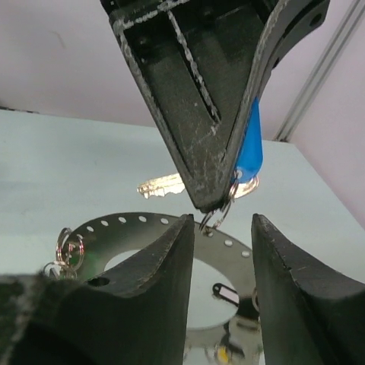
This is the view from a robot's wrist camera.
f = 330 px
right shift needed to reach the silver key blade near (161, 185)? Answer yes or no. no
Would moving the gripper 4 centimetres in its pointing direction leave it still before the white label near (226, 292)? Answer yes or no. yes
